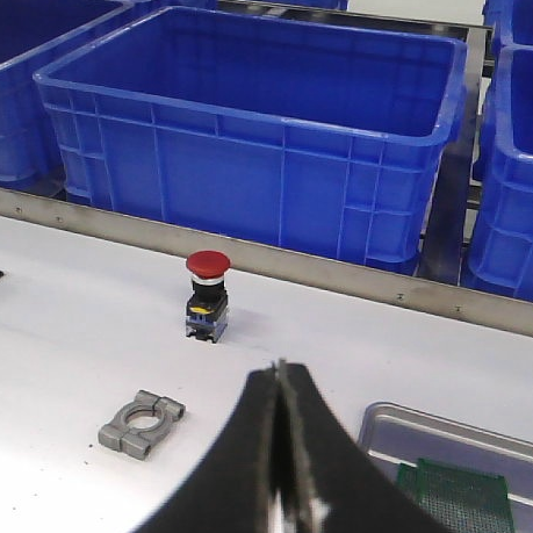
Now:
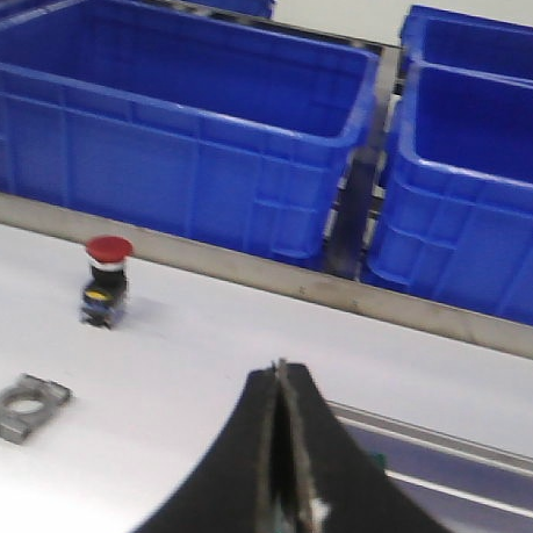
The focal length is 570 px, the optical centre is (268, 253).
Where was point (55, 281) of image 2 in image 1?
[157, 295]
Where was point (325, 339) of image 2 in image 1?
[428, 347]
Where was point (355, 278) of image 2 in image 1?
[457, 282]
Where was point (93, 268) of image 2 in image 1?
[195, 284]
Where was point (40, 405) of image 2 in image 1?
[158, 422]
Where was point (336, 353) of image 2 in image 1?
[441, 362]
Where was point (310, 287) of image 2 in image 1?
[408, 293]
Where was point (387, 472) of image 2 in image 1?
[508, 490]
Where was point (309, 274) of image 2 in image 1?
[406, 280]
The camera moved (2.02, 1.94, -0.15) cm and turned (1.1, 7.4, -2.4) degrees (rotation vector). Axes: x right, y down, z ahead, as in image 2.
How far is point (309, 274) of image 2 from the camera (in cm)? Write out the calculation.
In image 1: (406, 280)
Lens distortion: small
With the camera's turn undone = (406, 280) rotated by (-1.1, -7.4, 2.4) degrees = (329, 294)
Parallax in x = 329 - 309 = 20 px
Pixels from centre = 329 - 268 = 61 px
Depth = (focal length · move right - pixels from centre · move ahead) / parallax = (570 · 2.02 - 61 · (-0.15)) / 20 = (1151.4 - (-9.15)) / 20 = 1160.55 / 20 = 58.0 cm
